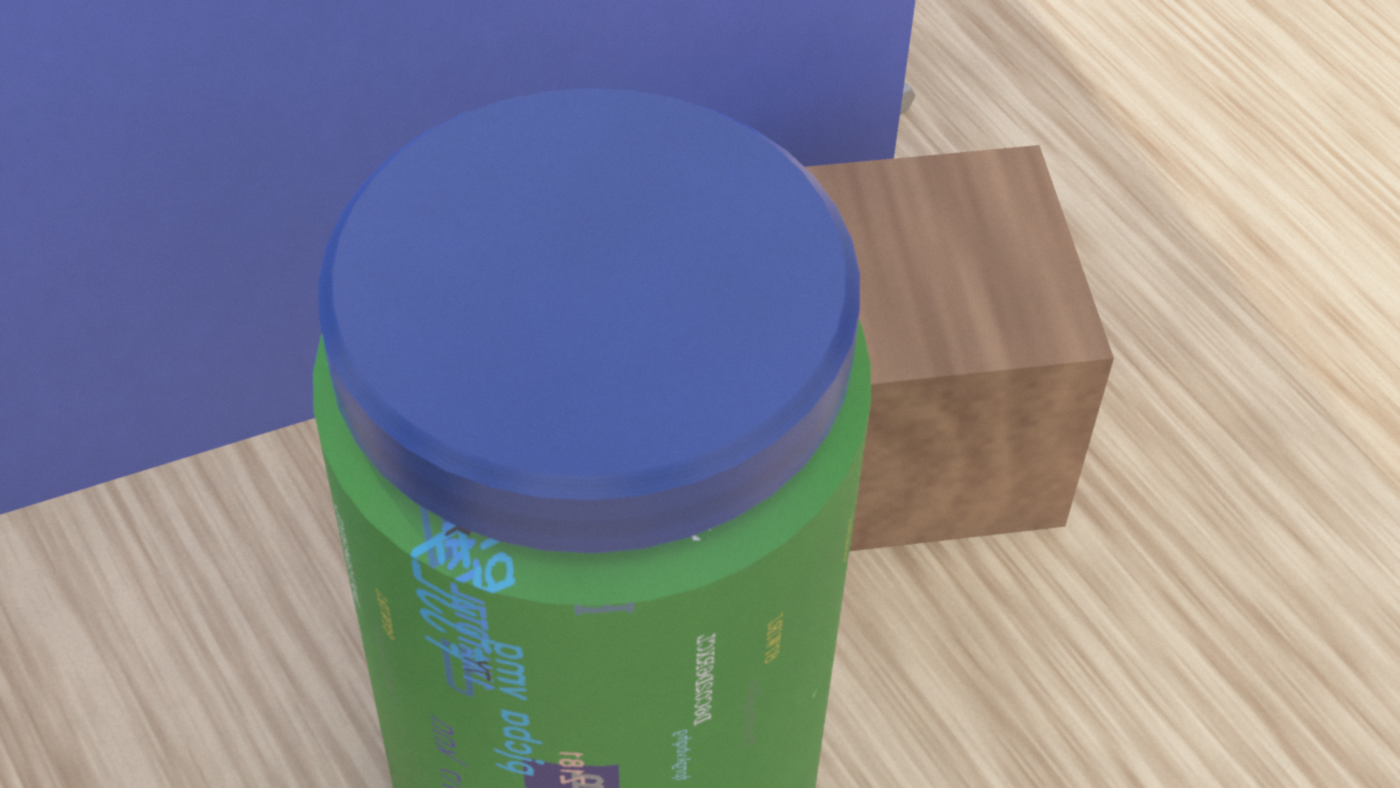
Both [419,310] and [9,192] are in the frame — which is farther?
[9,192]

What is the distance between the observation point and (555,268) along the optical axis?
0.828 feet

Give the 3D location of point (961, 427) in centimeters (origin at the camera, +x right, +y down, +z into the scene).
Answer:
(4.8, 0.6, 37.9)

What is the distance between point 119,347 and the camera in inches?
15.17

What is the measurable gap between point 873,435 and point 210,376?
131 millimetres

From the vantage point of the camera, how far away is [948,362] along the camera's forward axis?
1.205 feet

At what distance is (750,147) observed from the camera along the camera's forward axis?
0.266 meters

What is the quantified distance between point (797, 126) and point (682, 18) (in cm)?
4.5

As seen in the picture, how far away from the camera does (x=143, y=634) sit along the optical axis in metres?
0.392

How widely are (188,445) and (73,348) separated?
41 mm

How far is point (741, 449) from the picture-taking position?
23.7cm

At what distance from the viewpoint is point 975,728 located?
38.3 cm

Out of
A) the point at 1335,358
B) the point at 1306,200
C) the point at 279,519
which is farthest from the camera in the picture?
the point at 1306,200

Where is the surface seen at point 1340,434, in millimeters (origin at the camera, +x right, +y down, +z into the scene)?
(133, 8, 427)

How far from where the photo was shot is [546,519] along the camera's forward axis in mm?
237

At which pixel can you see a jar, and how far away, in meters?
(594, 445), 0.236 meters

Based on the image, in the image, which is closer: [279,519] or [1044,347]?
[1044,347]

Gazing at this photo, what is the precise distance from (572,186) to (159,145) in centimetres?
12.0
